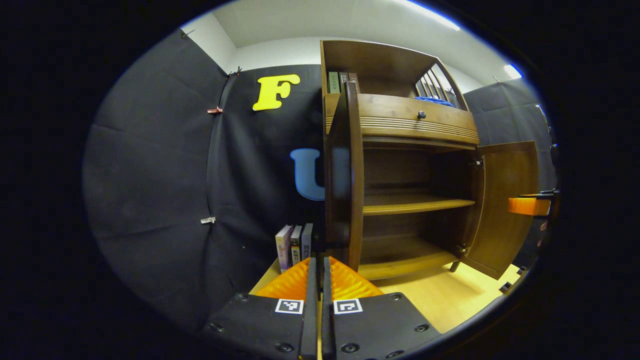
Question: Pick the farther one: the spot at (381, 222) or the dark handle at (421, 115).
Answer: the spot at (381, 222)

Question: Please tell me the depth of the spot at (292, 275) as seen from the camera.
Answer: 99 mm

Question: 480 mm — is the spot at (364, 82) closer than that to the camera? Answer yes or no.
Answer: no

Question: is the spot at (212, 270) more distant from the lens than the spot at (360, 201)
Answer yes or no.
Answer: yes

